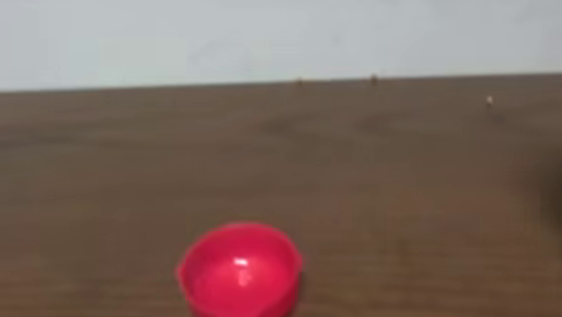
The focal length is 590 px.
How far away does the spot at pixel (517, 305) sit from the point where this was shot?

31.9 centimetres.

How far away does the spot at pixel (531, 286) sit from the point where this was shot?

33.1 centimetres.

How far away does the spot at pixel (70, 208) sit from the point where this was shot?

43.5 centimetres.

